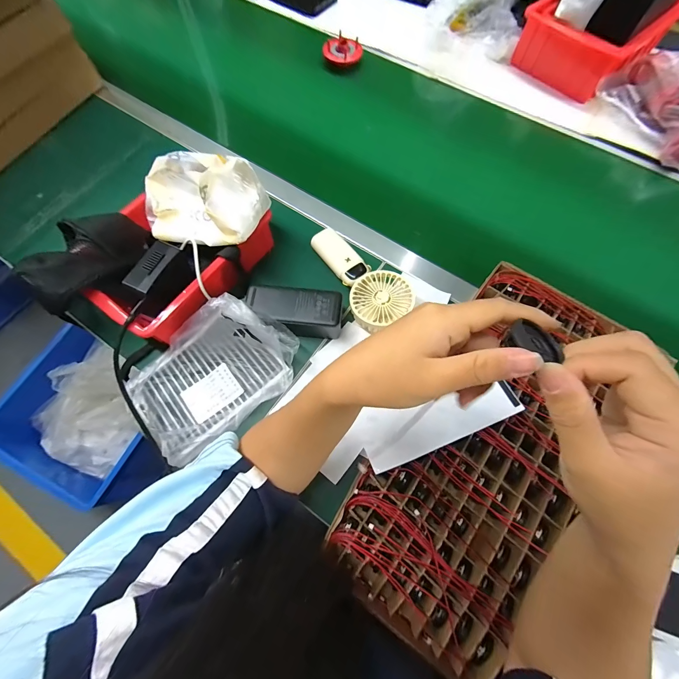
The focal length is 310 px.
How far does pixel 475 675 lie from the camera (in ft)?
0.983

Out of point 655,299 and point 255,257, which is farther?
point 655,299

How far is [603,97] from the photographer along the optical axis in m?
0.564

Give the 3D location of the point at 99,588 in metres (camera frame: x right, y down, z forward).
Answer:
(-0.132, 0.137, 0.170)

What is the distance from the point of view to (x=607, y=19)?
0.573 m

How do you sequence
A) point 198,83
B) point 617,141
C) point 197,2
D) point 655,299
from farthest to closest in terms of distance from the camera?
point 198,83 → point 655,299 → point 197,2 → point 617,141

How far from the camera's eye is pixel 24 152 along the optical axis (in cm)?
58.5

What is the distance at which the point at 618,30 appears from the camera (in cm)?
56.8

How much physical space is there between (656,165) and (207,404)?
0.860m

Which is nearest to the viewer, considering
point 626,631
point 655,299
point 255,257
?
point 626,631

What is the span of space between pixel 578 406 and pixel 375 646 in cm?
24.3

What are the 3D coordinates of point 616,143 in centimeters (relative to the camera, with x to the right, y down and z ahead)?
(52.5, -37.2, 58.5)

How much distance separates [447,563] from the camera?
32.9 cm

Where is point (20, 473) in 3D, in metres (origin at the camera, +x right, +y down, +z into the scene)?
(-0.917, 0.385, 0.887)

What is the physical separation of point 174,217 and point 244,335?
0.202 metres

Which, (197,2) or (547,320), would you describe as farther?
(197,2)

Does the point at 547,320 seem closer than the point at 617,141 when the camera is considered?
Yes

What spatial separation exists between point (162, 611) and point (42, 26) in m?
0.940

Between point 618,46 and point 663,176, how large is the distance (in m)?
0.256

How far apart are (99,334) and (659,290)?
1659mm

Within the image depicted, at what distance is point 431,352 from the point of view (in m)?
0.171

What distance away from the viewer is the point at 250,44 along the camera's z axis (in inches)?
44.97

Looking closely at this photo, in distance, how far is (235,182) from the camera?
0.384 metres
